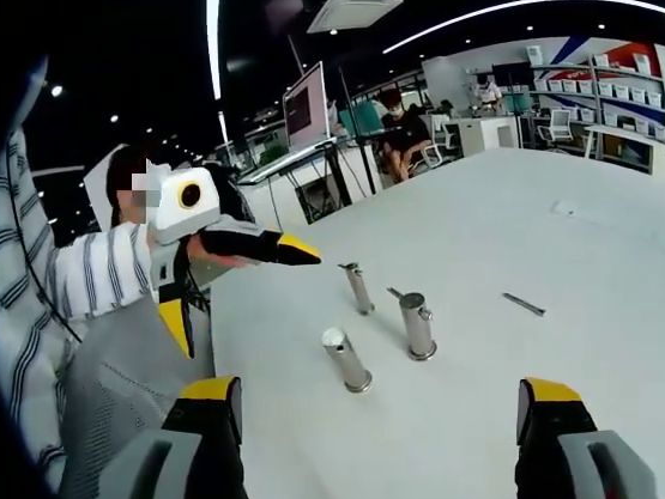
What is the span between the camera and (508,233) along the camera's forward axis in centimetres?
31.1

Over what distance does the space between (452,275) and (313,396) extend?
20.9cm

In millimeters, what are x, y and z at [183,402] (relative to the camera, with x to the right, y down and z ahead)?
(-60, 56, 72)

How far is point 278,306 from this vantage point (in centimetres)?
35.4

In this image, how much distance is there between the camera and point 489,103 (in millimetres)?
3135

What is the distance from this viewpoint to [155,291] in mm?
169

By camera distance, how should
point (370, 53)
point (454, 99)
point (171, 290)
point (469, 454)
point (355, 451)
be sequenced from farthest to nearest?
point (454, 99) → point (370, 53) → point (171, 290) → point (355, 451) → point (469, 454)

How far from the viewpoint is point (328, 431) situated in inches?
6.55

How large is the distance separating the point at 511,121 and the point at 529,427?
13.425ft

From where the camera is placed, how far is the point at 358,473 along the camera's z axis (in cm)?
12.6

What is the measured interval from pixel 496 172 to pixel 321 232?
50.1 cm

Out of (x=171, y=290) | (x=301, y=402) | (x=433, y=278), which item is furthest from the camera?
(x=433, y=278)

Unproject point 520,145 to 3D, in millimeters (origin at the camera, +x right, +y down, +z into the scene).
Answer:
(2750, -1681, 2832)

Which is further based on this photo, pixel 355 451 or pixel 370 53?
pixel 370 53

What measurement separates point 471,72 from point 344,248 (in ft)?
19.082

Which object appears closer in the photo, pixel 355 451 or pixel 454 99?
pixel 355 451

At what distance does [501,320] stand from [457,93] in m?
6.004

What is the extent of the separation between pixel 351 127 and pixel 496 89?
10.323 feet

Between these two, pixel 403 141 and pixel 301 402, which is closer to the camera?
pixel 301 402

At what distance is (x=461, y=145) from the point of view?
9.742ft

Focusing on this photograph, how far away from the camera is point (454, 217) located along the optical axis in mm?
413

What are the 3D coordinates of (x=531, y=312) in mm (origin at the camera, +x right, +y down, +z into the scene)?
(191, 59, 185)

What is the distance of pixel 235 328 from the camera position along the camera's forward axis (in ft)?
1.128
